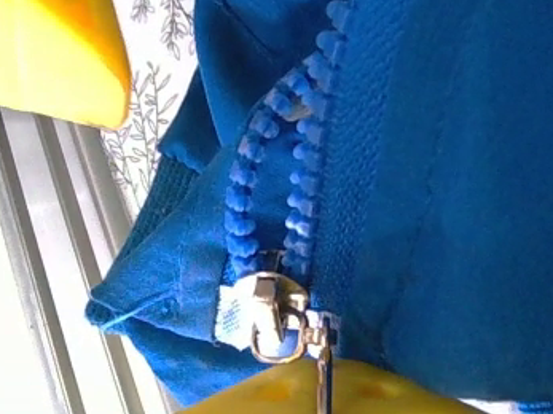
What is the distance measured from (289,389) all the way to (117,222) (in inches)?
5.77

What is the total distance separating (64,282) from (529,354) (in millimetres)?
181

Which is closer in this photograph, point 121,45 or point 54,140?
point 121,45

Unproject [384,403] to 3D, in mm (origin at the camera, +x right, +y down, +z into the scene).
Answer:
(13, 24, 78)

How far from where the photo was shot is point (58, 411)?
23.9cm

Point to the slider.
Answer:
(268, 320)

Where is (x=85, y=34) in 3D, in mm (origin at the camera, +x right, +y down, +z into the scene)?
(-30, -27, 99)

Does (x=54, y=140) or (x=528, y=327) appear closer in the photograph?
(x=528, y=327)

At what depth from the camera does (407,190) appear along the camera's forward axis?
105 millimetres

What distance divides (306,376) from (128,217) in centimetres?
14.1

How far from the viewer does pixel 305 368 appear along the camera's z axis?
0.289ft

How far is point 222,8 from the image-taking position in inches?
5.30

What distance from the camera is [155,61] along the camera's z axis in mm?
205

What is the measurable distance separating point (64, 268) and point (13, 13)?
0.15 metres

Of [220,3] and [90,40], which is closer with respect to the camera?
[90,40]

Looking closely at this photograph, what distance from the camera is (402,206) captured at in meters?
0.10

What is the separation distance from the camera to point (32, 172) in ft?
0.82

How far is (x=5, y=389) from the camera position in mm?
260
